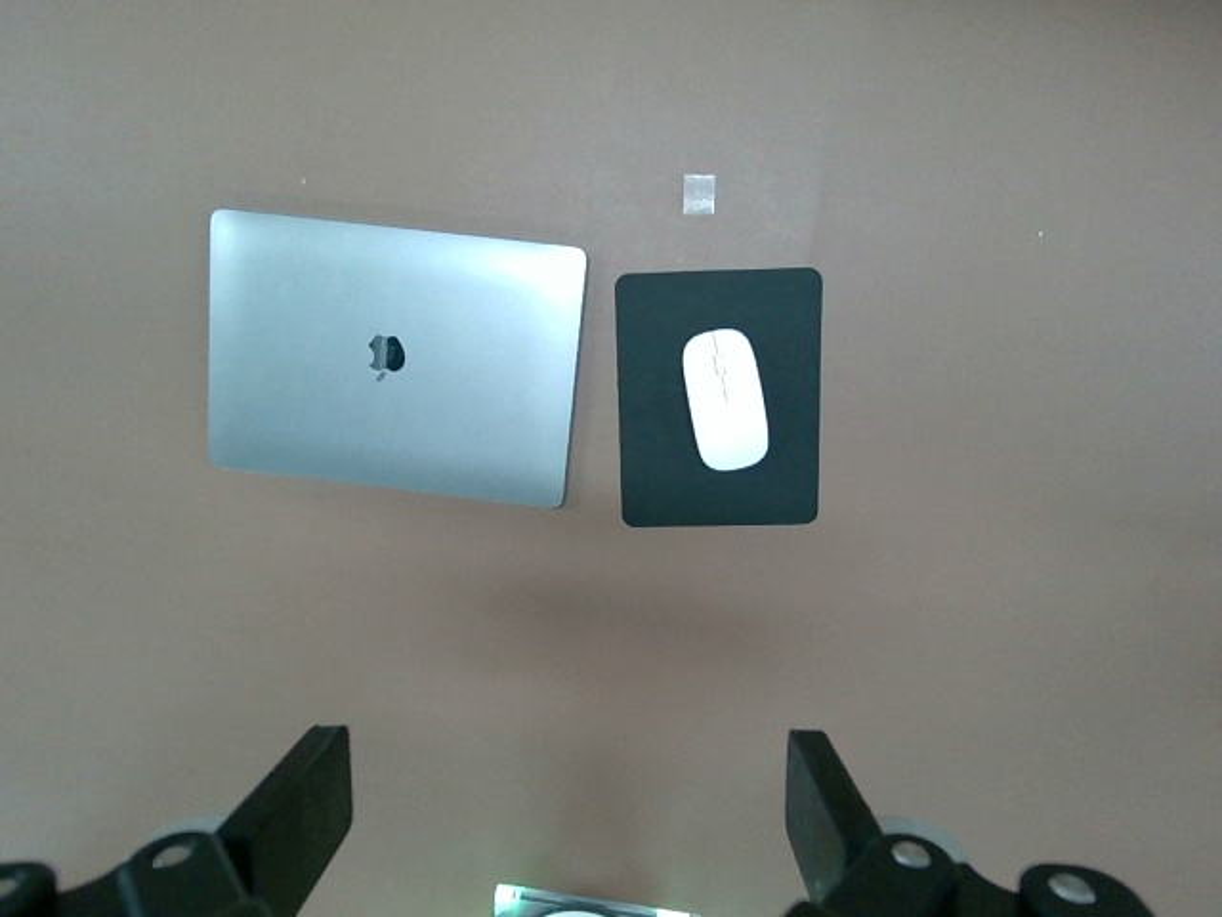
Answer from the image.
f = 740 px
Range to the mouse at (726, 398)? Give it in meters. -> 0.590 m.
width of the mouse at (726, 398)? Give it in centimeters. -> 6.1 cm.
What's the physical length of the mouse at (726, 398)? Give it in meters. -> 0.112 m.
